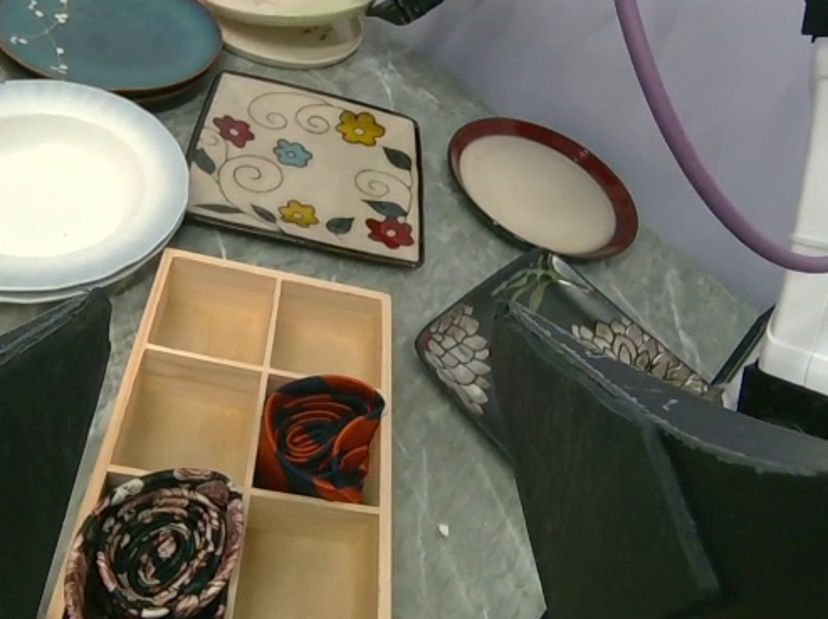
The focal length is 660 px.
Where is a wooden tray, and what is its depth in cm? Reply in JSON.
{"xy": [229, 331], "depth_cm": 47.0}
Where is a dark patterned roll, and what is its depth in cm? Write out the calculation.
Position in the image: (153, 557)
Edges: (73, 550), (239, 550)
Span in pixels = 239 - 73 = 166 px
Real span ≈ 7.5 cm
Depth = focal length * real span / span in pixels = 660 * 7.5 / 166 = 29.8 cm
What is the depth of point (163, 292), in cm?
43.2
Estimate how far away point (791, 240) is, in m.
0.364
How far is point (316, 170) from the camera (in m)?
0.605
